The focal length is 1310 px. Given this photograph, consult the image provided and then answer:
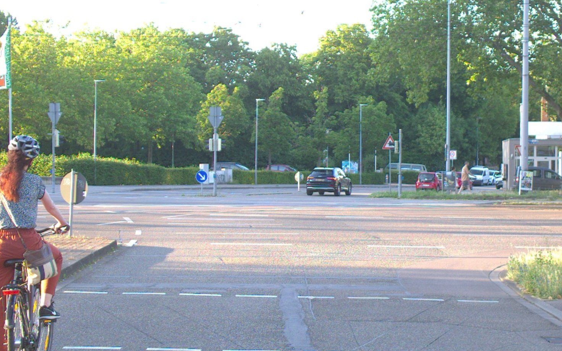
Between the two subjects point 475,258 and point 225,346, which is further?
point 475,258

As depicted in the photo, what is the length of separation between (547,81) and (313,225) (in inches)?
1660

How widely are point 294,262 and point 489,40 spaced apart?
44.5 metres

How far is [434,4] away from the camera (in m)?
65.5

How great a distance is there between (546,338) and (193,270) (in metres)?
7.45

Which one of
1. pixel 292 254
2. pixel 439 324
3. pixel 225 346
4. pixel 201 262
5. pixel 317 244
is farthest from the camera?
pixel 317 244

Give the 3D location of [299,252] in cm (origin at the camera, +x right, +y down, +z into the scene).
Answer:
(33, 138, 2352)

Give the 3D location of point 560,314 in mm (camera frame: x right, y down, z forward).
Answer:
(3234, 1599, 15040)

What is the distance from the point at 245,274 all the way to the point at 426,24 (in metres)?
47.8

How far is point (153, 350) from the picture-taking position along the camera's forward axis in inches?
452

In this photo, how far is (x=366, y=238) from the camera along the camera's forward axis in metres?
27.0

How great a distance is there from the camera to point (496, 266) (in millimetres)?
21181

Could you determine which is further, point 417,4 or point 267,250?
point 417,4

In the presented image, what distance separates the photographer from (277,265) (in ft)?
67.2

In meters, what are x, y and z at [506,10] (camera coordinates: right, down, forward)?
(10.98, -7.97, 63.59)

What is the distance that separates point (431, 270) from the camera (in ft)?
67.1

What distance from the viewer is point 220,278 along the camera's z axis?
59.3 ft

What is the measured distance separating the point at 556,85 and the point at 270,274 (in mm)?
49073

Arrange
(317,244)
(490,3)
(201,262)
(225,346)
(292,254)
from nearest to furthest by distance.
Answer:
(225,346) < (201,262) < (292,254) < (317,244) < (490,3)

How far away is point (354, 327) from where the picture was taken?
13.4 metres

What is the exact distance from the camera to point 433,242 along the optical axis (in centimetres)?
2641

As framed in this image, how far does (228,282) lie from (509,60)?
49.4 m

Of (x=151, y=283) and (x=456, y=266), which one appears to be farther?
(x=456, y=266)
